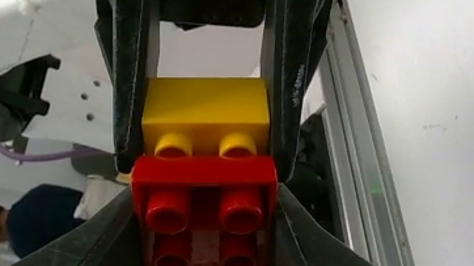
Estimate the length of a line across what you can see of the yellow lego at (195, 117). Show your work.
Actual size ≈ 3.1 cm
Opposite edges: (143, 117), (269, 117)
Size in the image = 269 - 143 = 126 px
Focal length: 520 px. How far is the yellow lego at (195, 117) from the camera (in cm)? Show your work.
Distance = focal length * actual size / size in the image = 520 * 3.1 / 126 = 12.8 cm
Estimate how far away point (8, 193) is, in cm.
265.3
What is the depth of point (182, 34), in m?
0.819
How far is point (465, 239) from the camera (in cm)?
41.4
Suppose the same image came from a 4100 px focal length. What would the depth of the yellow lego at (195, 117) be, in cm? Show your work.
Distance = focal length * actual size / size in the image = 4100 * 3.1 / 126 = 100.9 cm
